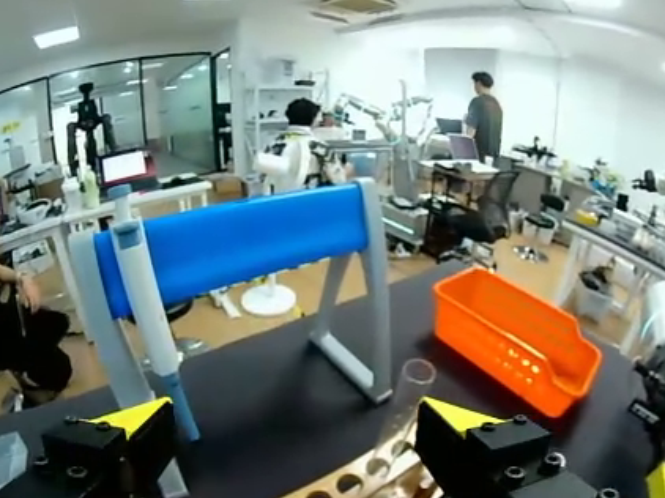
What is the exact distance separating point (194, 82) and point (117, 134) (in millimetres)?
1582

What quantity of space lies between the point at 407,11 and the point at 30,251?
5171mm

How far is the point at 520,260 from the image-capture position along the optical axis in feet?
8.915

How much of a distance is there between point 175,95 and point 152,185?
4202 mm

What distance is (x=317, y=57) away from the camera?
461.2 centimetres

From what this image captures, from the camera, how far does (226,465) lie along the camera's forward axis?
0.303 meters

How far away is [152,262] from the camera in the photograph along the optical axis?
0.235m

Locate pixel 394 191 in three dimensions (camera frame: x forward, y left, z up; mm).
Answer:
(3063, -584, 538)

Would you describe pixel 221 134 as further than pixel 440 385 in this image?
Yes

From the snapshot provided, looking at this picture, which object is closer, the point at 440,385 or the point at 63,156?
the point at 440,385

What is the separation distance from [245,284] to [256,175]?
2.717 m

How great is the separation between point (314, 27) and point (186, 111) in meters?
2.554

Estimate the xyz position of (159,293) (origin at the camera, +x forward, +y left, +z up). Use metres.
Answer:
(0.241, 0.137, -0.034)

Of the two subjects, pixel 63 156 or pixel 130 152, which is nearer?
pixel 130 152

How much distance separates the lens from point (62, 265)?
128.2 cm

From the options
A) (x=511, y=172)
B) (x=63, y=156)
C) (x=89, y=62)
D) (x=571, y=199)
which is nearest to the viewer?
(x=511, y=172)

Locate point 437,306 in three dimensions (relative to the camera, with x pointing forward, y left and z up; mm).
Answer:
(516, -170, -89)

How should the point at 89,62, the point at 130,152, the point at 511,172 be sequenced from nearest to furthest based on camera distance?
the point at 130,152 < the point at 511,172 < the point at 89,62

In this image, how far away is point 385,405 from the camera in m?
0.404

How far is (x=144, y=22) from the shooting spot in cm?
323.8

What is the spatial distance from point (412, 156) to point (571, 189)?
85.39 inches

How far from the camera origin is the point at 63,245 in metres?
1.261

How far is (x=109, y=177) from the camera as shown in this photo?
1.561 metres
